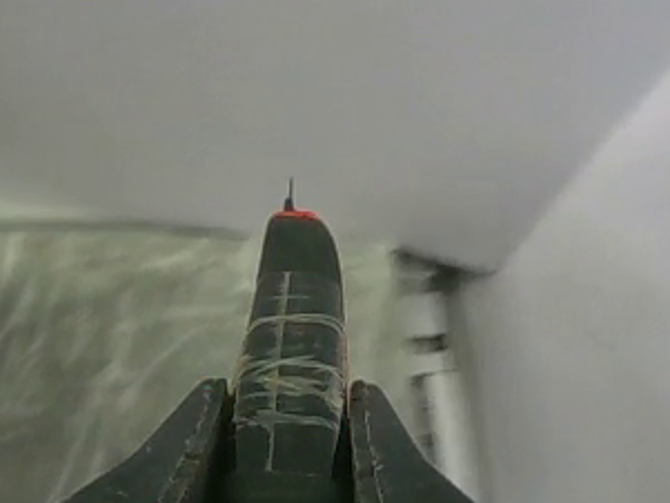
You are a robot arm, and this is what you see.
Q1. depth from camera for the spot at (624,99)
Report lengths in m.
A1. 0.297 metres

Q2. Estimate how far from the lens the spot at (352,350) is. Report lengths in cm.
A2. 37.2 centimetres

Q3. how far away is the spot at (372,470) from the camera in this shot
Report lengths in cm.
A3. 10.3 centimetres

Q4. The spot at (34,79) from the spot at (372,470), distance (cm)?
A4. 22.6 centimetres

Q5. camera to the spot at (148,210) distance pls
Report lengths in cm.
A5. 36.4 centimetres

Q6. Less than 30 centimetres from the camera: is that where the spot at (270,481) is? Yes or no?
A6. yes

